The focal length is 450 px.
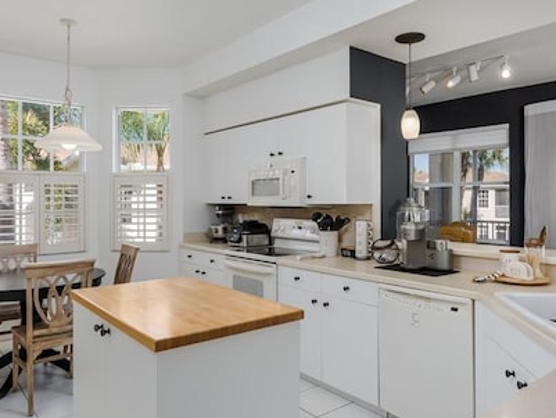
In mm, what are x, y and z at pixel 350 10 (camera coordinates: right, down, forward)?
(502, -1364, 3041)

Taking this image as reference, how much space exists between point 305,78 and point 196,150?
1914mm

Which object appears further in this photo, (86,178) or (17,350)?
(86,178)

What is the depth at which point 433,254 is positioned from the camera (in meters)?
2.94

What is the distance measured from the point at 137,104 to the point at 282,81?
202cm

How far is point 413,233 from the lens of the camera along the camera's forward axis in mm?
2959

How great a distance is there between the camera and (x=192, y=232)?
5225 mm

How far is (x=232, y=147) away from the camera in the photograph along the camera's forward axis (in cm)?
482

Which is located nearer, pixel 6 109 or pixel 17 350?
pixel 17 350

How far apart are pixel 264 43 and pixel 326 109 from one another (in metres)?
0.84

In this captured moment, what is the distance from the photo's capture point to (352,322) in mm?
2981

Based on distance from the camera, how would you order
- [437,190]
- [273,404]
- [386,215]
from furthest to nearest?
1. [437,190]
2. [386,215]
3. [273,404]

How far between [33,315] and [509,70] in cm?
485

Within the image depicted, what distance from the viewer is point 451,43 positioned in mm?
3300

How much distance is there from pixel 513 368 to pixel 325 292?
4.90 feet

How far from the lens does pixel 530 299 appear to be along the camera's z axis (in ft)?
6.91

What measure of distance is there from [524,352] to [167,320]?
142 cm

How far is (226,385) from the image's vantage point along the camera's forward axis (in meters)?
1.67

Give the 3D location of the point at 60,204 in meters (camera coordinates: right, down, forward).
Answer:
(-2.32, -0.05, 4.99)

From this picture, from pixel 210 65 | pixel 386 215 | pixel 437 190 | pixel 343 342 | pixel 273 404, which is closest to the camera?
pixel 273 404

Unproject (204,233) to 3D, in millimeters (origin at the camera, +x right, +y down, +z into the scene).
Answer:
(-846, 291, 5314)

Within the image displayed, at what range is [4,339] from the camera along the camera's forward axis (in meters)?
4.64

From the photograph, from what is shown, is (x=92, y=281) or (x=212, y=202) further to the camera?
(x=212, y=202)
